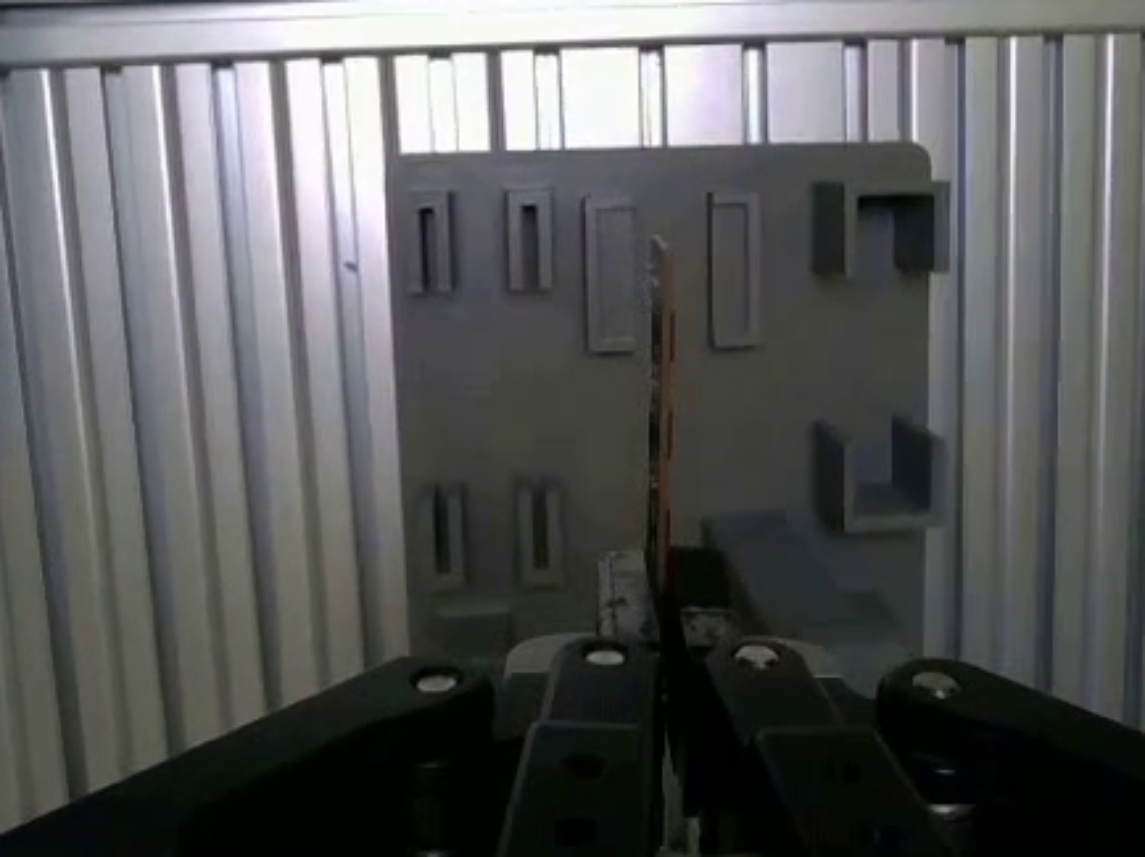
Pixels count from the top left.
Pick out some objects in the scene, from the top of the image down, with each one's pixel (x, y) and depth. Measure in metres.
1. gray plastic block: [856, 233]; 0.360 m
2. gray plastic block: [521, 312]; 0.389 m
3. gray plastic block: [895, 483]; 0.405 m
4. gray plastic block: [441, 507]; 0.382 m
5. gray plastic block: [784, 589]; 0.330 m
6. gray plastic block: [484, 628]; 0.394 m

